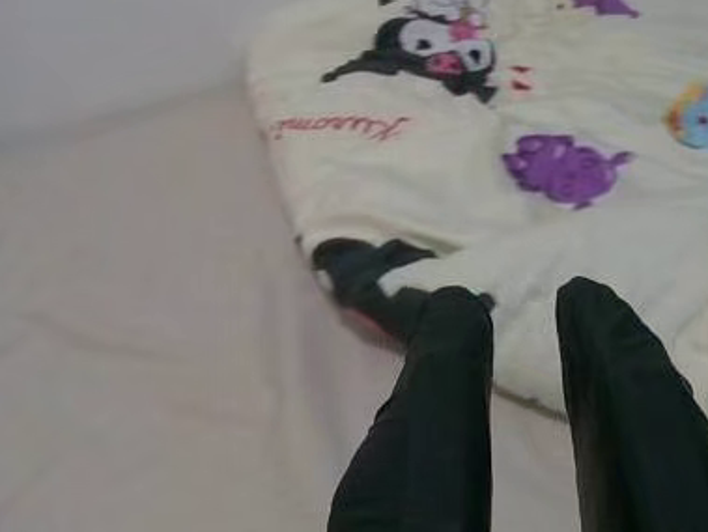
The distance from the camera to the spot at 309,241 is 68.2 cm.
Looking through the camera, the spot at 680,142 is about 68.7 cm away.
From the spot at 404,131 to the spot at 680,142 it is 27.1 cm.
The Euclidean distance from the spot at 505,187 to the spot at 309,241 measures 18.0 cm.
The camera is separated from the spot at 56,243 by 82.9 cm.
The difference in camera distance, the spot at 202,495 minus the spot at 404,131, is -20.9 cm.
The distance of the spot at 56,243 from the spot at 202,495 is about 37.8 cm.
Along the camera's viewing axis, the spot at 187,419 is 62.1 cm out.
